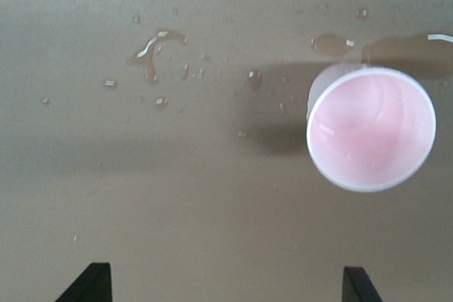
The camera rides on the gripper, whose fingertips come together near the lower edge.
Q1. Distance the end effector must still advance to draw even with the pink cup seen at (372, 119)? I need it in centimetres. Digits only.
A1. 15.0

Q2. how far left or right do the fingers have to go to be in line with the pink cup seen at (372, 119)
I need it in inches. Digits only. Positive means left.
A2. -4.1

